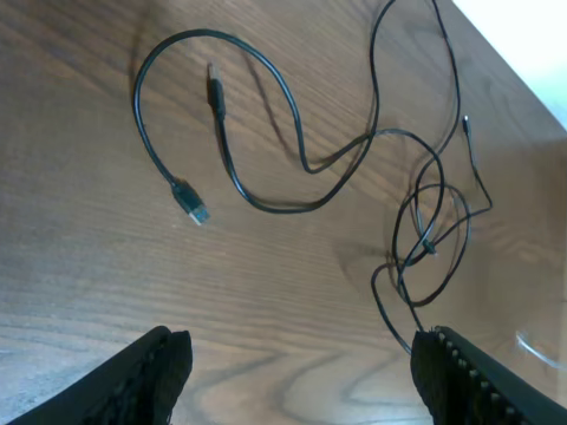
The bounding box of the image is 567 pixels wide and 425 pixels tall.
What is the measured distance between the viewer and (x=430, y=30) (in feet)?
1.770

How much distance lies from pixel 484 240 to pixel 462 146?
167mm

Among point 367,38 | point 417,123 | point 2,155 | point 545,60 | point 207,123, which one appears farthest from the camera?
point 545,60

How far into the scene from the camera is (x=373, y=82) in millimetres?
460

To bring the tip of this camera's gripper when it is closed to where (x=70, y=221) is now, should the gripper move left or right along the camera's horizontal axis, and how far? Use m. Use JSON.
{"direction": "left", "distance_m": 0.149}

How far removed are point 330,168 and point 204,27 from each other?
0.182 m

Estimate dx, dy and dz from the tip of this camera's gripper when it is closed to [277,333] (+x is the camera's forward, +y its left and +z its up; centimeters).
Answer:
(27.5, 1.0, -8.3)

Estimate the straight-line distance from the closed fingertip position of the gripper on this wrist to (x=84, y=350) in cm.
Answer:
23.5

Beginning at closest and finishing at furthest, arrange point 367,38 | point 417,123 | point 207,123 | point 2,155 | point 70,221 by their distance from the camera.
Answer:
point 2,155 < point 70,221 < point 207,123 < point 367,38 < point 417,123

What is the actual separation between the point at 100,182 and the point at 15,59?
90mm

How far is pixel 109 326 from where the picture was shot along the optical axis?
0.282m

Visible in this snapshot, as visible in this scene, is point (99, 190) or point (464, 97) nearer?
point (99, 190)

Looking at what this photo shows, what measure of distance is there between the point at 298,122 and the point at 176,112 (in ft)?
0.401

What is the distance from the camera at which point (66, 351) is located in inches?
10.45

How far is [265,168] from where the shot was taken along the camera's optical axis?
364 millimetres

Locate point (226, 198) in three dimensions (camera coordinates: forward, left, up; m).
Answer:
(0.340, 0.049, 0.012)

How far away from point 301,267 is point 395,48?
12.27 inches

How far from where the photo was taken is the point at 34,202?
0.256m

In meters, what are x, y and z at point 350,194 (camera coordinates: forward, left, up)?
(0.433, -0.076, 0.021)

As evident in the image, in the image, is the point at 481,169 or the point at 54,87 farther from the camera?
the point at 481,169

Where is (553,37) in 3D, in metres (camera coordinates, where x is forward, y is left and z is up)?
(0.616, -0.455, 0.296)

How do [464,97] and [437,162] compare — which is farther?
[464,97]

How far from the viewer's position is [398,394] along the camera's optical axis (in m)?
0.483

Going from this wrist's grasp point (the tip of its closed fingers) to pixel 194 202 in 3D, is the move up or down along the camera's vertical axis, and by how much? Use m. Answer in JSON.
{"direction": "up", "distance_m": 0.042}

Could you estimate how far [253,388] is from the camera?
1.159ft

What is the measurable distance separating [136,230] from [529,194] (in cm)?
76.5

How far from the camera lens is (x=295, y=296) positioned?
38.4 centimetres
